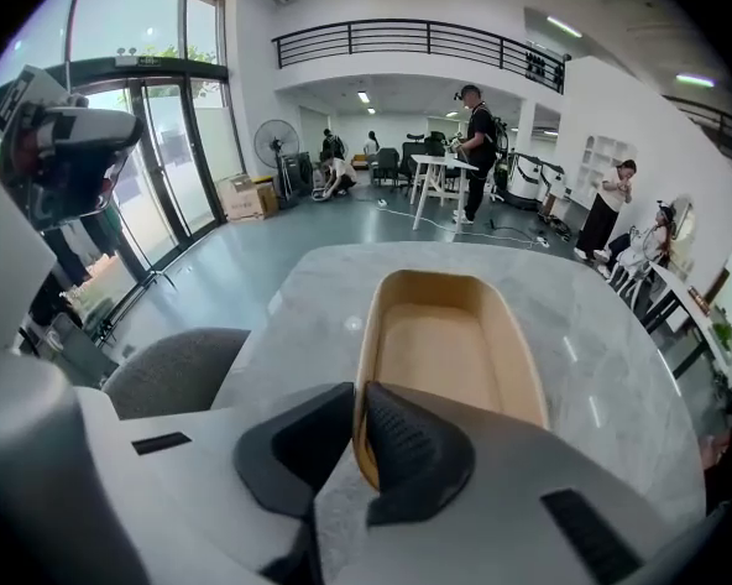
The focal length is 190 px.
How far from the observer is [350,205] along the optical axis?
8.850 feet

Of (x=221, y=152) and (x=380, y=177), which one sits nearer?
(x=221, y=152)

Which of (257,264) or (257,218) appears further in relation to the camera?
(257,218)

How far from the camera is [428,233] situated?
6.332 ft

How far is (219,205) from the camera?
92.58 inches

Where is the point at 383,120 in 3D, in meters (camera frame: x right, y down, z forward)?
(0.724, -6.628, 5.706)

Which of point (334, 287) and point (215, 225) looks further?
point (215, 225)

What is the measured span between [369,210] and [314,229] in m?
0.851

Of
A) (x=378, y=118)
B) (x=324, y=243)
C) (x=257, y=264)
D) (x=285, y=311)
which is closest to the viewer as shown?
(x=285, y=311)

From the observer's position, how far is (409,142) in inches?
111.67

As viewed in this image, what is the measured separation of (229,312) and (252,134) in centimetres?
332.3

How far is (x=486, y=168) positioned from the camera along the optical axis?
1.567 meters

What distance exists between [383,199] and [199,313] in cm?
287.5

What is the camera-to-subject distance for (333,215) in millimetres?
2394

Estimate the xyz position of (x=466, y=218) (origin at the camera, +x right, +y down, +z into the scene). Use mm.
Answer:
(1263, -928, 2100)

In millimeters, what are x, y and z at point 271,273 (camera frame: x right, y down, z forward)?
(-782, -154, 1442)

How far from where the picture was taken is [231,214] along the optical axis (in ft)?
7.957

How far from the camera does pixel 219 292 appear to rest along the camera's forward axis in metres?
1.294

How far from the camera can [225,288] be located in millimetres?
1324

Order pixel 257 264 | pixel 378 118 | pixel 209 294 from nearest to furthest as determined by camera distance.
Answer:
pixel 209 294
pixel 257 264
pixel 378 118

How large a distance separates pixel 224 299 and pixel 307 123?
5.926 m

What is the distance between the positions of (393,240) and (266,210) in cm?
202.2

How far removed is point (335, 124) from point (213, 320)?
8.423 metres
